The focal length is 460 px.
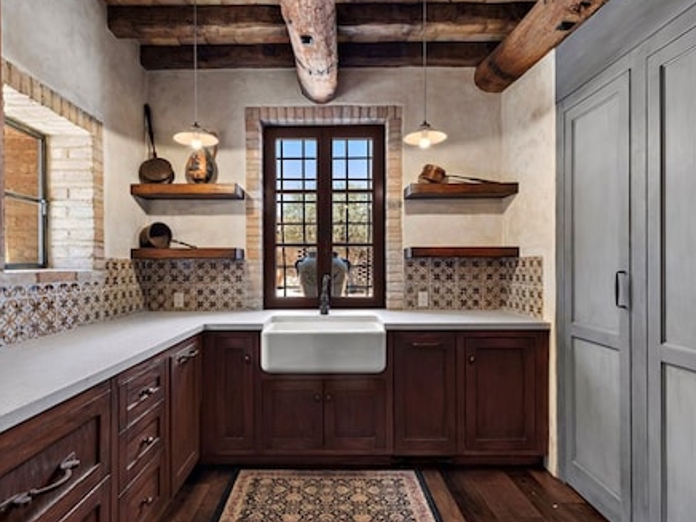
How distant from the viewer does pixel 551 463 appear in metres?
2.70

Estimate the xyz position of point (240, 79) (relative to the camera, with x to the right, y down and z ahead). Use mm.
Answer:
(-801, -1337, 3370)

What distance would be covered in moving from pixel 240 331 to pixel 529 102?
2.29m

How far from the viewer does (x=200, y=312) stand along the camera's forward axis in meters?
3.23

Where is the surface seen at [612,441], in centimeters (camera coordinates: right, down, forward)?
(122, 84, 219)

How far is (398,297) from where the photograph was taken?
3.40 m

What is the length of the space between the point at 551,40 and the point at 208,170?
224 centimetres

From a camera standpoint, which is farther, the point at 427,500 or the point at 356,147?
the point at 356,147

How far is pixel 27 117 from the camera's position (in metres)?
2.24

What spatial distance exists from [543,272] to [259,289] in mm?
1903

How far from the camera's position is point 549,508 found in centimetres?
234

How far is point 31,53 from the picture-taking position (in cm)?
202

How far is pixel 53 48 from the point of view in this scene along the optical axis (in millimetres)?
2191

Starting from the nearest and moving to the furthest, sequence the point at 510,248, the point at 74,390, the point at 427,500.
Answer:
the point at 74,390 → the point at 427,500 → the point at 510,248

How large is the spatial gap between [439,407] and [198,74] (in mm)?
2842

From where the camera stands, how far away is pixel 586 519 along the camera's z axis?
2.25m

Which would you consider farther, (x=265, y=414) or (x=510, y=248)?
(x=510, y=248)

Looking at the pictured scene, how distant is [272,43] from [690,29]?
245 cm

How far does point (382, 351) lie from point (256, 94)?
209cm

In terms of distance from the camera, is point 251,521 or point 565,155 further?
point 565,155

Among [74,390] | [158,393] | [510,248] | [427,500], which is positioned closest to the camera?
[74,390]

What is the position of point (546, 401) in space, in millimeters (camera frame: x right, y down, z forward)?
(1150, 822, 2741)

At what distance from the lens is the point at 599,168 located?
2.26 m
